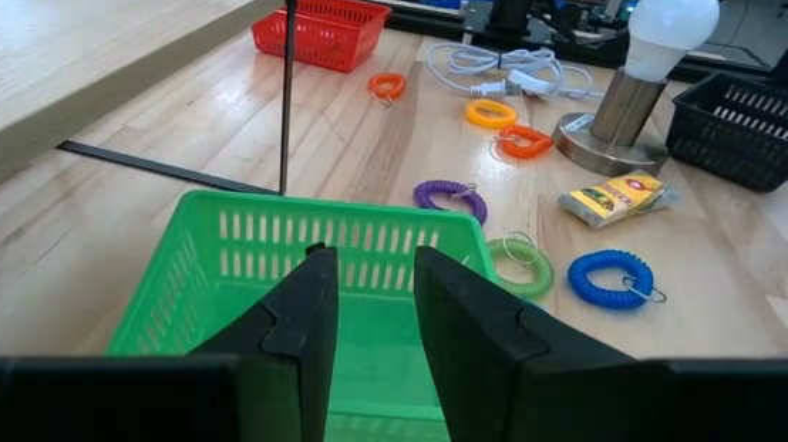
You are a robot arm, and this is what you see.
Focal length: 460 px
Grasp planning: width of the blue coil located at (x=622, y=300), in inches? I'd put it at 2.2 inches.
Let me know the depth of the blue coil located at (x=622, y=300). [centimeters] 27.5 centimeters from the camera.
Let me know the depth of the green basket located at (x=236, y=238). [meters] Maybe 0.250 meters.
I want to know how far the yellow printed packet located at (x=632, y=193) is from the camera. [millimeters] I'd say 350 millimeters.
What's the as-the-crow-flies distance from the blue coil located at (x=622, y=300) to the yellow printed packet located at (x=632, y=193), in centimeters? Approximately 11.3 centimeters.
